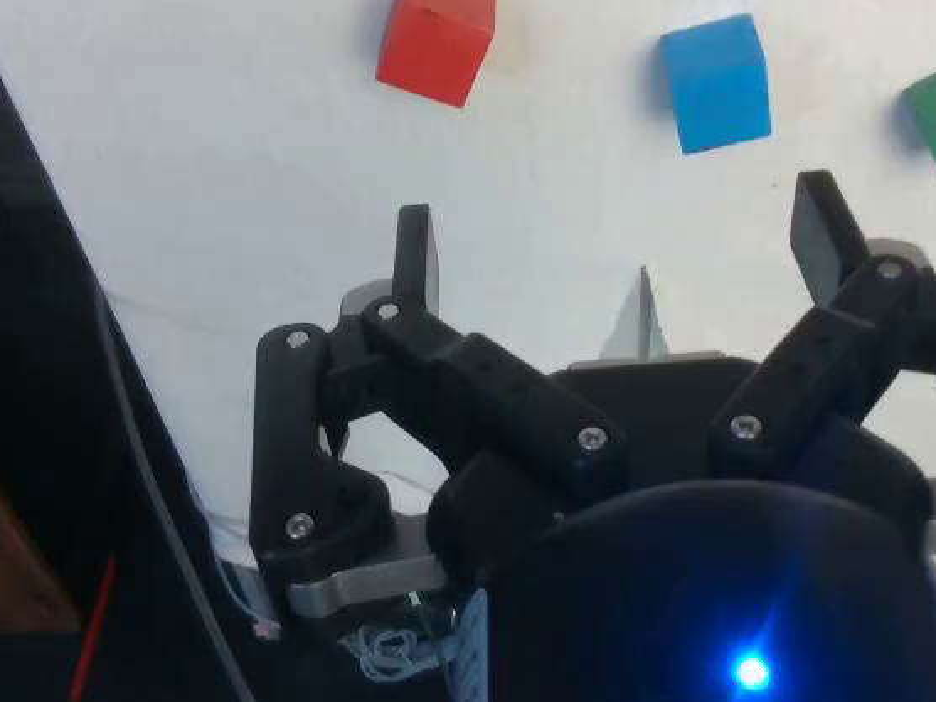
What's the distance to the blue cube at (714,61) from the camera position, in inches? 21.3 in
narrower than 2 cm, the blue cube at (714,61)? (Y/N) N
